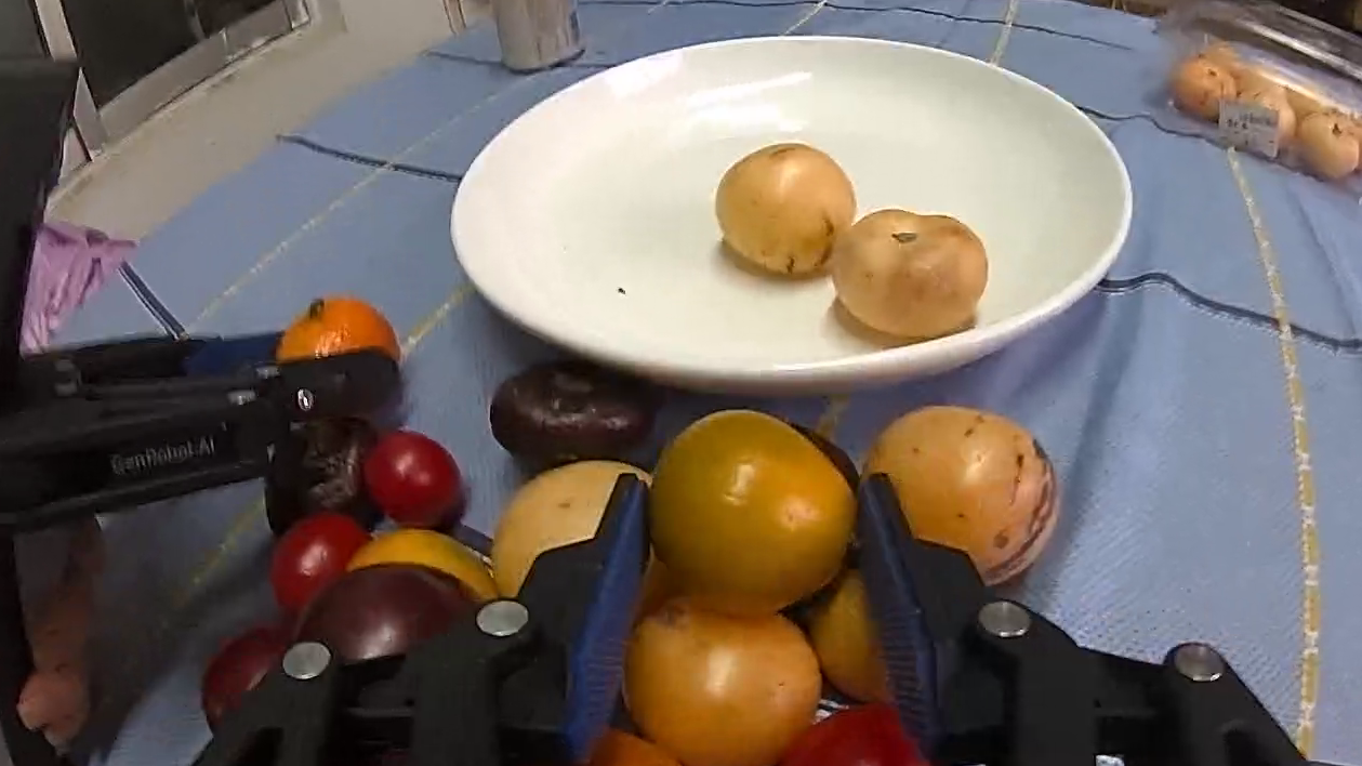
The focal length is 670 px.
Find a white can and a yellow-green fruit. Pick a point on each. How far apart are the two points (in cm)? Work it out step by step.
White can: pixel (533, 7), depth ~ 43.1 cm
Yellow-green fruit: pixel (749, 511), depth ~ 10.8 cm
Gap across the image ~ 31.2 cm
Depth gap = 43.1 - 10.8 = 32.3 cm
Total distance = sqrt(gap across the image**2 + depth gap**2) = sqrt(31.2**2 + 32.3**2) = 44.9 cm
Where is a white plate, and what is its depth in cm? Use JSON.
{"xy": [587, 222], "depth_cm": 26.7}
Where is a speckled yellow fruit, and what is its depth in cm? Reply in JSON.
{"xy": [967, 489], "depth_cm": 12.2}
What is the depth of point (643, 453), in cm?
18.0
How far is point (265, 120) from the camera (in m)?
1.060
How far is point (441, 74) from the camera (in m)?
0.489
